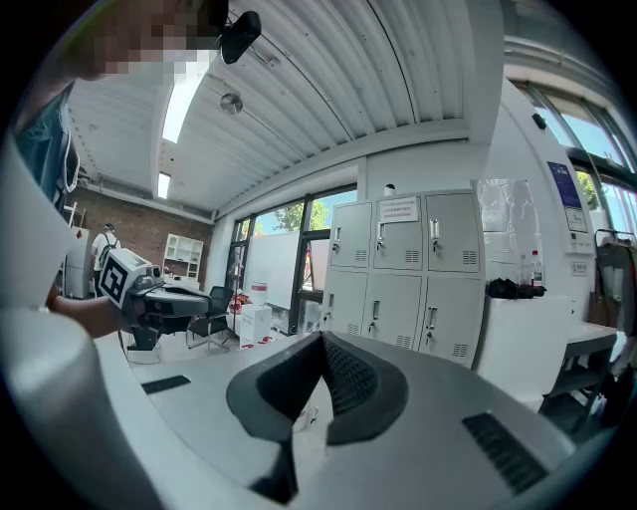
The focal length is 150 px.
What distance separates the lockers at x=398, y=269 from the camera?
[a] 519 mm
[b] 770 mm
[b] 770 mm
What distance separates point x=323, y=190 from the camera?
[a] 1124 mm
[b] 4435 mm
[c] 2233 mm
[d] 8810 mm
[c] 2233 mm
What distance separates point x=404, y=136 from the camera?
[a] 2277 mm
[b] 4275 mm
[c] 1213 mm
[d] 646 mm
[c] 1213 mm
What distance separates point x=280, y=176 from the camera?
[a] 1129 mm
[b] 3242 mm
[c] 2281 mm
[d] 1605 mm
[c] 2281 mm
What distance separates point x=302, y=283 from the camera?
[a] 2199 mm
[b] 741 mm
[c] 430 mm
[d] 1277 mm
[a] 2199 mm
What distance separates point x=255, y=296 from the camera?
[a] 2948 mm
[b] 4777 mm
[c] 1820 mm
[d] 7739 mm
[c] 1820 mm
